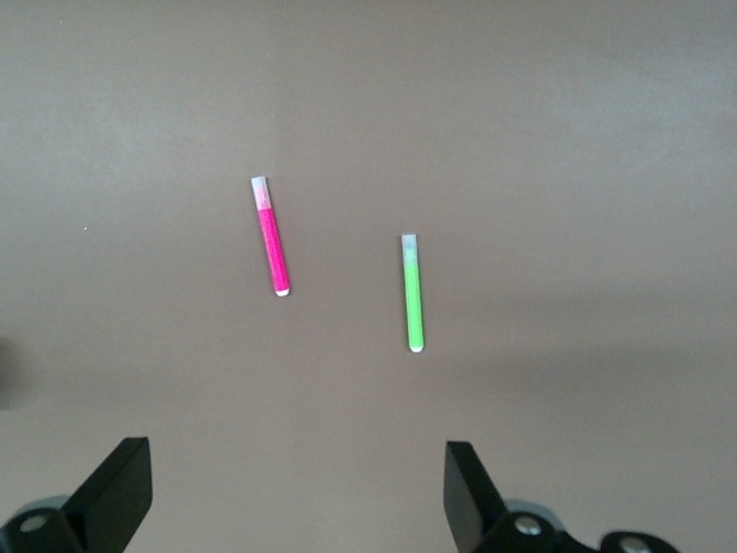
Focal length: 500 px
end effector advance needed to reach the magenta pen at (259, 184) (meters): 0.403
TCP correction for the magenta pen at (259, 184) (meters): left: 0.069 and up: 0.109
the green pen at (408, 240) L/R of the jaws: right
end effector to the green pen at (408, 240) axial (meters): 0.398
